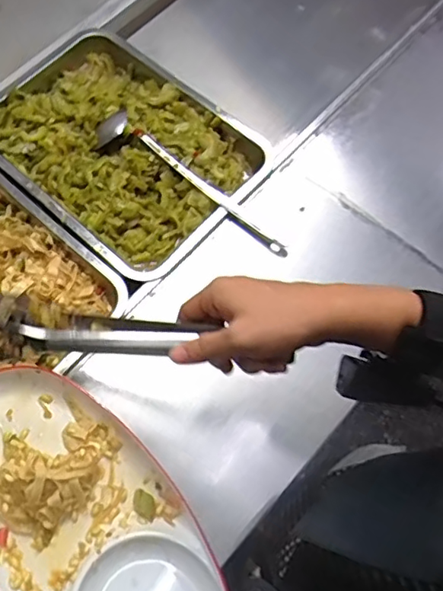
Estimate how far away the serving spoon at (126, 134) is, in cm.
69.1
